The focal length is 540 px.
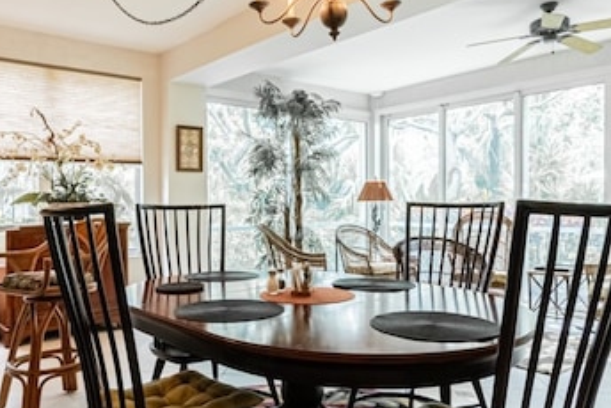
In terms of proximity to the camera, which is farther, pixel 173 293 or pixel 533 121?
pixel 533 121

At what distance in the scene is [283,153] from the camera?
5672 mm

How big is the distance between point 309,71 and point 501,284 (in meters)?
3.08

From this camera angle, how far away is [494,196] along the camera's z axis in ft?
20.2

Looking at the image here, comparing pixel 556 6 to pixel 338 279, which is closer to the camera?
pixel 338 279

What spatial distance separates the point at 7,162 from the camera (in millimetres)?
4448

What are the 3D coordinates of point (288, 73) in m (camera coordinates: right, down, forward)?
(-0.21, -1.51, 6.24)

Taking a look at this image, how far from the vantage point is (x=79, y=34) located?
184 inches

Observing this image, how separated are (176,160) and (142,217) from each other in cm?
231

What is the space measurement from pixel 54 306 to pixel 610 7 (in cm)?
447

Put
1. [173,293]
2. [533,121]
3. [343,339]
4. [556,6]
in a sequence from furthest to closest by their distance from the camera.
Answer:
[533,121] > [556,6] > [173,293] > [343,339]

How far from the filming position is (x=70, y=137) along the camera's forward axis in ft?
15.6

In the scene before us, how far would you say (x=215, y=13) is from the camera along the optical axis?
419 cm

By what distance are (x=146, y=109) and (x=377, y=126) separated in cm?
347

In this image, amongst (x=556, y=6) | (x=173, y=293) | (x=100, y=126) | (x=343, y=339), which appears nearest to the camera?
(x=343, y=339)

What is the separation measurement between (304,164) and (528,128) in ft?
7.97

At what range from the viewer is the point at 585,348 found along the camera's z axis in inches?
46.1

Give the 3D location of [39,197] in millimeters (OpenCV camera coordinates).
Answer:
(-1806, -41, 3564)

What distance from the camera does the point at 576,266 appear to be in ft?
3.74

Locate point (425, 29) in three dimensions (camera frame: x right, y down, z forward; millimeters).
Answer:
(1011, -1487, 4632)

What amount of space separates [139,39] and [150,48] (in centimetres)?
28

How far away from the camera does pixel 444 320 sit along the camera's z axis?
1657 millimetres

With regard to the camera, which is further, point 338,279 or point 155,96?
point 155,96
